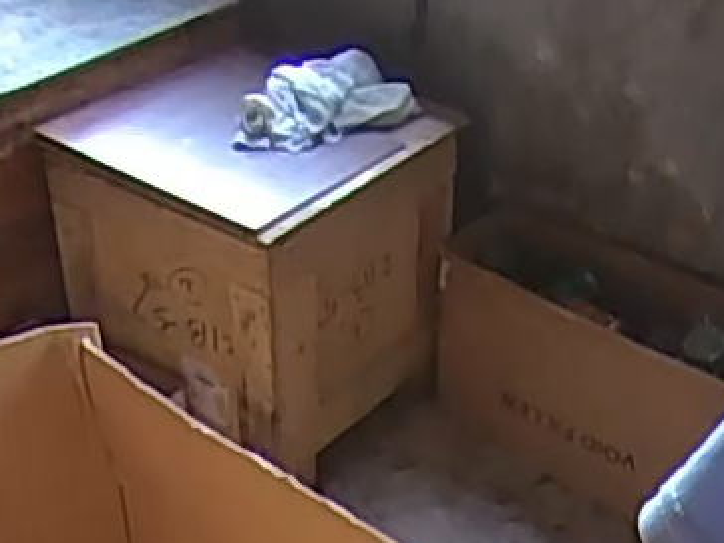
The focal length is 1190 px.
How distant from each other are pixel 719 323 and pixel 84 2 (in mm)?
1126

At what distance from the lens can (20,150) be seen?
1.779m

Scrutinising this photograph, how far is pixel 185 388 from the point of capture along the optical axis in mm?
1875

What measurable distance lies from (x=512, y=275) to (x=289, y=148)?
409 mm

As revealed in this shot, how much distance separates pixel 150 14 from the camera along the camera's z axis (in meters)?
1.995

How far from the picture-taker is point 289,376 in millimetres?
1771

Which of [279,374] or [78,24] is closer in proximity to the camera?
[279,374]

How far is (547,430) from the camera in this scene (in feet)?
6.352

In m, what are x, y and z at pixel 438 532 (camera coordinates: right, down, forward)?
(0.122, 0.415, 1.875)

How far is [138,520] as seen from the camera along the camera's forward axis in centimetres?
137.7

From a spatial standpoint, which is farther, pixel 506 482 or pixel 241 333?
pixel 506 482

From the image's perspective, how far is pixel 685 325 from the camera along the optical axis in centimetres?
175.6

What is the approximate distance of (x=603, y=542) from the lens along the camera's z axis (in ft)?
6.185

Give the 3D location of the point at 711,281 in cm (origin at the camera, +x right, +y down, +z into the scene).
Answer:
(52.9, 1.6, 179.9)

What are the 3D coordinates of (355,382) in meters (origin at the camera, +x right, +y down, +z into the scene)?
(-0.011, 0.176, 1.872)

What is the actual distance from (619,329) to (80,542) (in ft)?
2.774

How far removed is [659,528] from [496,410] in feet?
5.255

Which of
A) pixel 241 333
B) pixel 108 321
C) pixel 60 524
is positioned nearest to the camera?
pixel 60 524

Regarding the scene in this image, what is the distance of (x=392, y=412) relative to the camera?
194.9 cm

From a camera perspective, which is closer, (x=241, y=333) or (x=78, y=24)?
(x=241, y=333)

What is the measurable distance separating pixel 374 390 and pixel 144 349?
375mm

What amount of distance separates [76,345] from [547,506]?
1001 millimetres

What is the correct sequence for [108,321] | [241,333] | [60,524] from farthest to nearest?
[108,321]
[241,333]
[60,524]
